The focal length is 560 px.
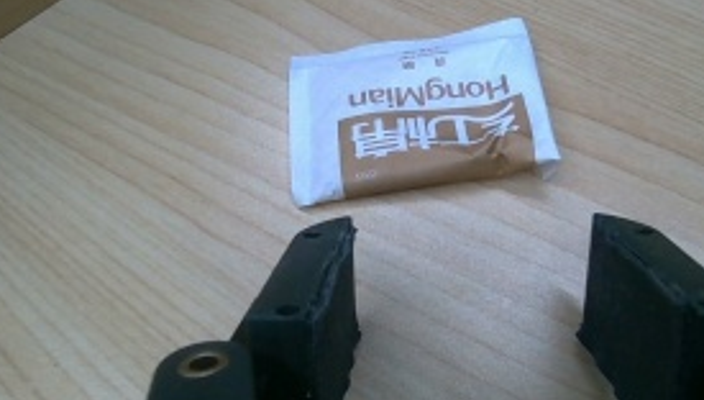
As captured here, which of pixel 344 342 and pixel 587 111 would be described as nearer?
pixel 344 342

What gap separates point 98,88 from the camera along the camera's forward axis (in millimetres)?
155

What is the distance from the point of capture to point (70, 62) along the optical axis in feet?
0.533

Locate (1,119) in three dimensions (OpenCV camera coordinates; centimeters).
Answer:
(-8.7, -2.0, 15.3)

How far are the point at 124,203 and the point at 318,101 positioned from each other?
0.050 m

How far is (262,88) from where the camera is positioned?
14.9cm

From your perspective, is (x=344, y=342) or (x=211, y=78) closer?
(x=344, y=342)

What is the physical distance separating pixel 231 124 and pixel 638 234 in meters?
0.100

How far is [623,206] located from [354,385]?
7.0 centimetres

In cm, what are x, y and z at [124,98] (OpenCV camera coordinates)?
(-5.8, -2.6, 15.2)

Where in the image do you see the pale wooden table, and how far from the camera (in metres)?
[75, 232], 0.131 metres

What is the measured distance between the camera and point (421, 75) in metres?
0.135

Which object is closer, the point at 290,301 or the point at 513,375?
the point at 290,301

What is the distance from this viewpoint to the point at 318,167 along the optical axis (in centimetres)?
12.8

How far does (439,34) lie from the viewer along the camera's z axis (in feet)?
0.505

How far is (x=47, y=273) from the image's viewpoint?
0.126 meters

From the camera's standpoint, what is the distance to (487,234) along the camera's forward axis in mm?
117
